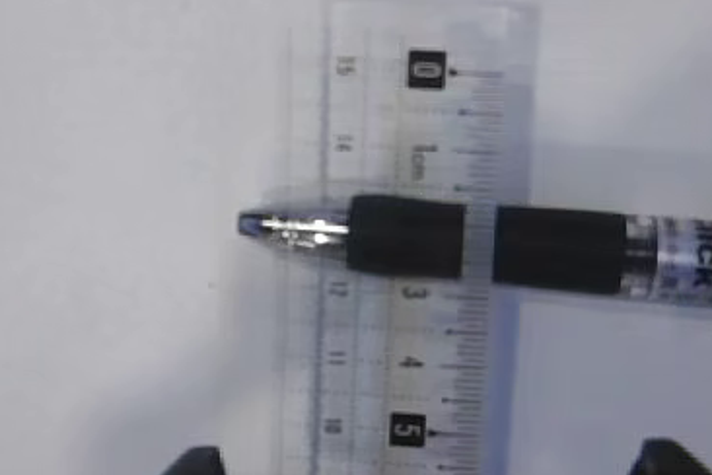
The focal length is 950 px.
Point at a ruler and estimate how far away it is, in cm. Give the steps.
Position in the image: (415, 92)
Edge pixels: (283, 382), (487, 393)
Apparent span = sqrt((487 - 283)**2 + (393 - 382)**2) = 204 px
True span ~ 3.2 cm
Depth = focal length * true span / apparent span = 950 * 3.2 / 204 = 14.9 cm
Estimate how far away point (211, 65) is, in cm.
13.8
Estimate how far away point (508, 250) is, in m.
0.132
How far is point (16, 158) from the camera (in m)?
0.142
